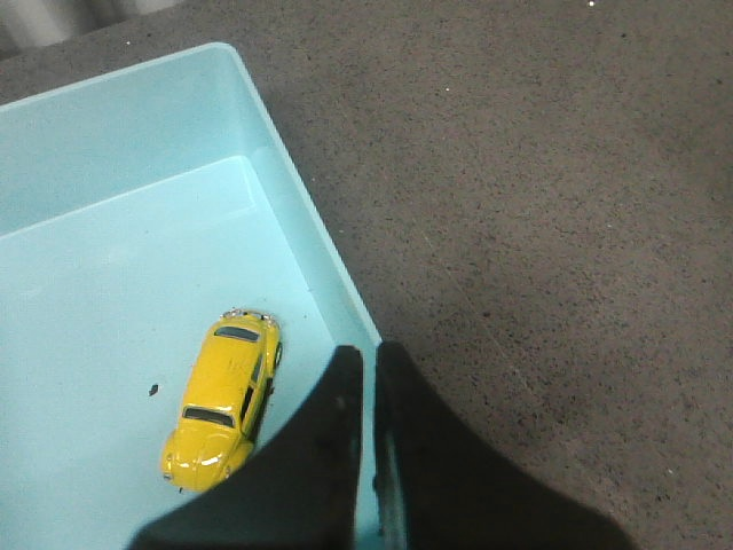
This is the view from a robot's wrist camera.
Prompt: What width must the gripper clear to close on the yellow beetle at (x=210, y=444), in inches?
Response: Approx. 1.7 inches.

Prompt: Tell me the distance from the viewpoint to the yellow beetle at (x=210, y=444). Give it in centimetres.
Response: Approx. 30.2 centimetres.

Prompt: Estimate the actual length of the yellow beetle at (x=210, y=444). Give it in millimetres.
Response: Approx. 105 millimetres.

